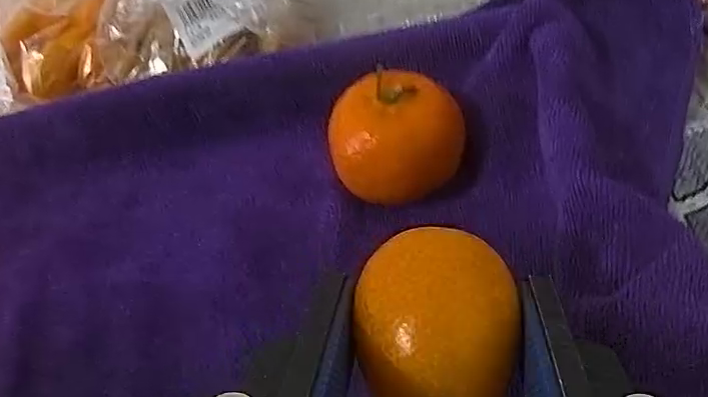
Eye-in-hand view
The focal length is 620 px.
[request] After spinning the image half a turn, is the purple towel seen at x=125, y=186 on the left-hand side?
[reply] No
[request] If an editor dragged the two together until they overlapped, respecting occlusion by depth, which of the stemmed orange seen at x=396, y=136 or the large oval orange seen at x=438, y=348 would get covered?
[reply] The stemmed orange
